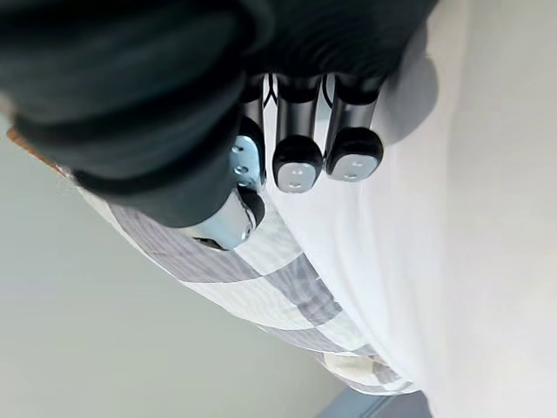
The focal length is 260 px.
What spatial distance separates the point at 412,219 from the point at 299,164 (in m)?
0.080

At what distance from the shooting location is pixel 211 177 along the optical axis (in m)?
0.073

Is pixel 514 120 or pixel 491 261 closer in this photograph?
pixel 514 120

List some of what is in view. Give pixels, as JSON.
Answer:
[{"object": "grey-and-white checked cloth", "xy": [253, 296]}]

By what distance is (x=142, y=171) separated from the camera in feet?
0.203

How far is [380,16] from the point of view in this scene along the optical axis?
0.190 feet

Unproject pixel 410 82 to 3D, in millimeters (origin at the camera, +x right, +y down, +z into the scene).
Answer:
(55, -54, 103)

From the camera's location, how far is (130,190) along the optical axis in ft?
0.216

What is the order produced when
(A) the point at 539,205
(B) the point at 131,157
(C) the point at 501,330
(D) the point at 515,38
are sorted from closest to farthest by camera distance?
(B) the point at 131,157 → (D) the point at 515,38 → (A) the point at 539,205 → (C) the point at 501,330

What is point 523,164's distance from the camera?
95 mm

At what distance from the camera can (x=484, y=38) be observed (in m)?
0.084

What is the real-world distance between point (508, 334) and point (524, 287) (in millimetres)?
31

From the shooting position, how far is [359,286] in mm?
175

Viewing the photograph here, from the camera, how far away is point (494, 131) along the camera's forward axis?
0.311 feet

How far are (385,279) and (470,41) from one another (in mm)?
126

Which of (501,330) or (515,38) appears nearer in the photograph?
(515,38)

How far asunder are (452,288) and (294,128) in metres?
0.122

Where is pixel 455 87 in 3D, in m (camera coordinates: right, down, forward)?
(0.068, -0.049, 0.096)
